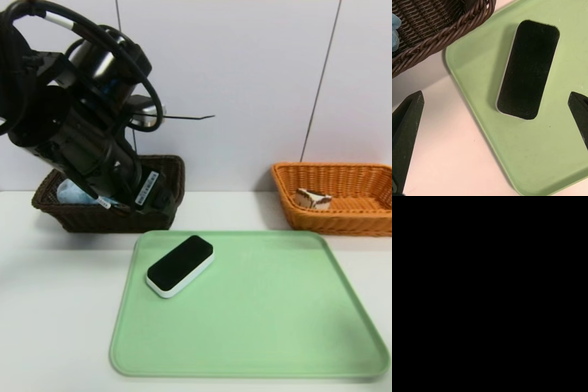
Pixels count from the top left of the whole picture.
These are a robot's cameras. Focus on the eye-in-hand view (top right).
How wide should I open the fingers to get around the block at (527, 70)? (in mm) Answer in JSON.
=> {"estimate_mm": 56}
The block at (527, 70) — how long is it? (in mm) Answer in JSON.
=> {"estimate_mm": 126}
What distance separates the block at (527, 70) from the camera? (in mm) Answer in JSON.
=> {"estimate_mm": 258}
